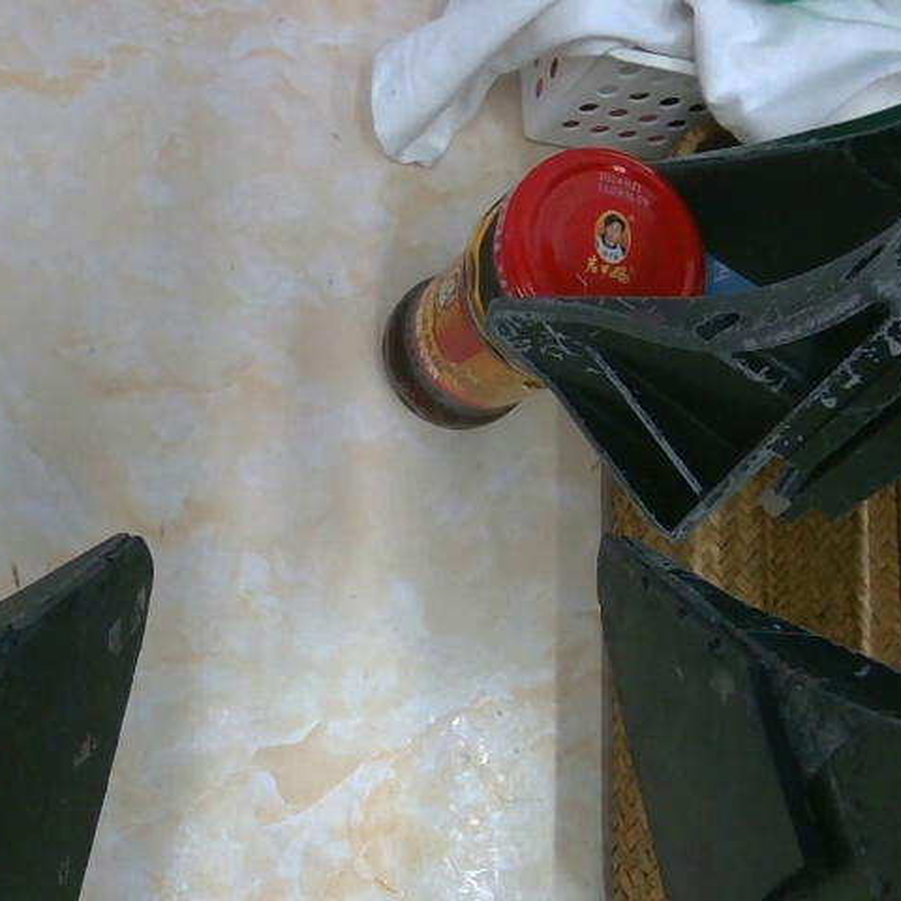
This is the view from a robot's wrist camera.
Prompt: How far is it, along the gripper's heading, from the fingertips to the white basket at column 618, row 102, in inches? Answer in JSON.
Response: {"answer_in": 10.1}

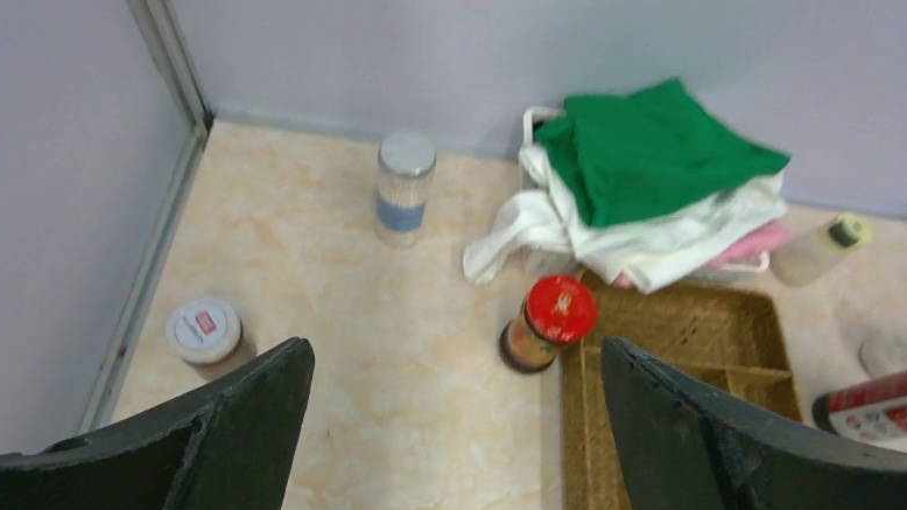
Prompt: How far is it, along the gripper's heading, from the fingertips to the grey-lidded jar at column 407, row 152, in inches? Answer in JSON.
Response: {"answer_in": 13.4}

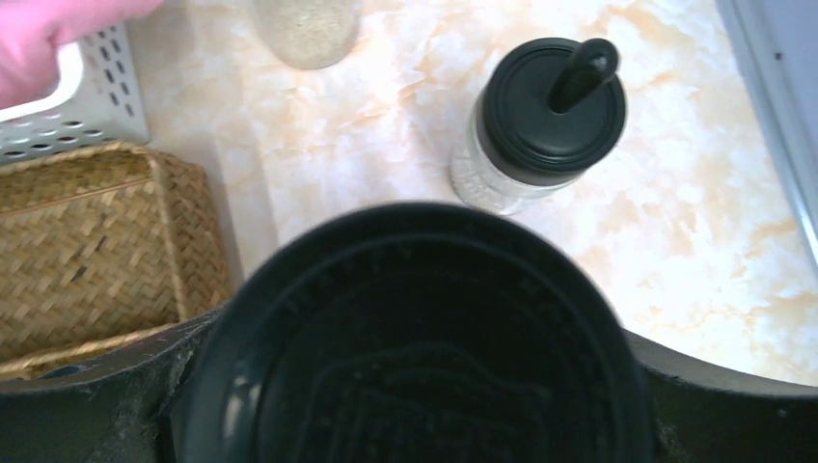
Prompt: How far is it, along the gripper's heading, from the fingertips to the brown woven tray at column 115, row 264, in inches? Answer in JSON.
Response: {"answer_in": 3.1}

